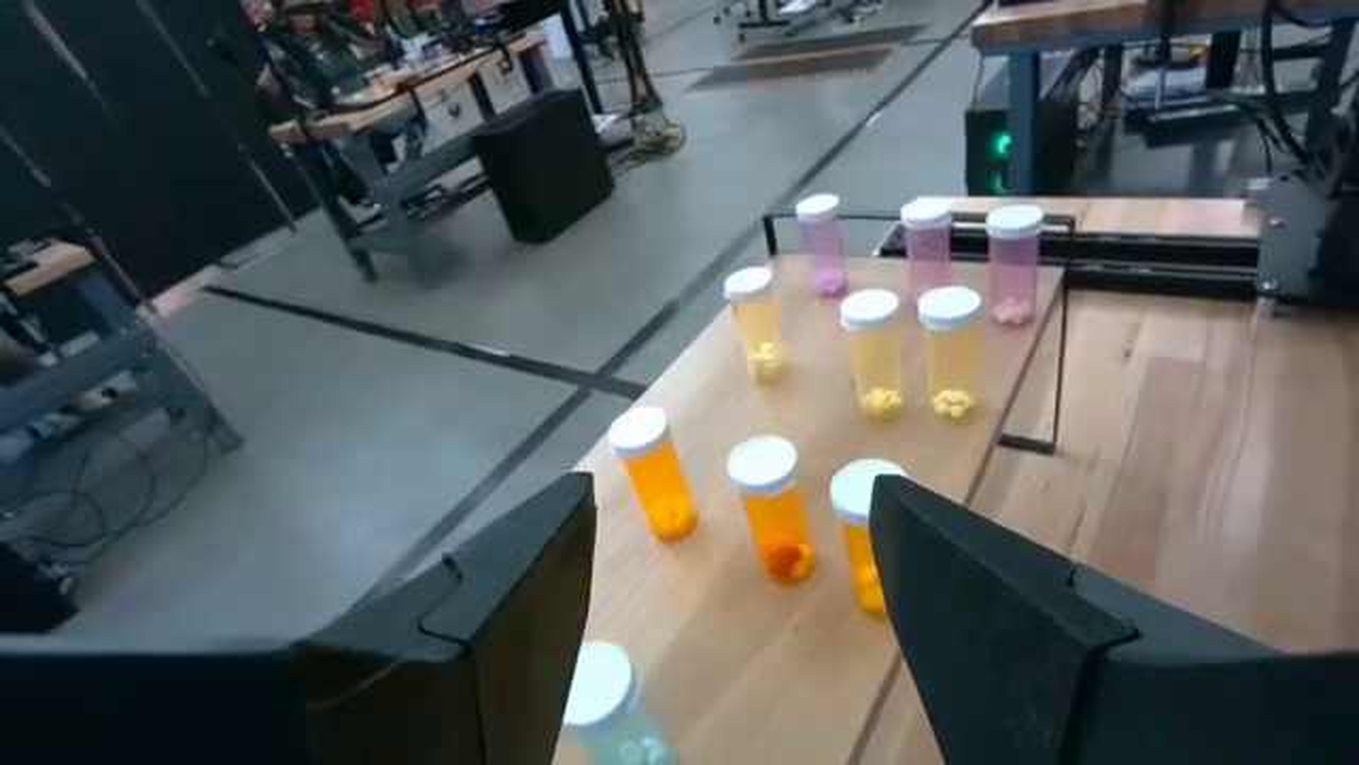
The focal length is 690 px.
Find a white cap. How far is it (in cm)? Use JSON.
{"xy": [761, 460], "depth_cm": 25.4}
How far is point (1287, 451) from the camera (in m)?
0.427
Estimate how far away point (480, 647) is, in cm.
5.8
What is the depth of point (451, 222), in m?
3.855
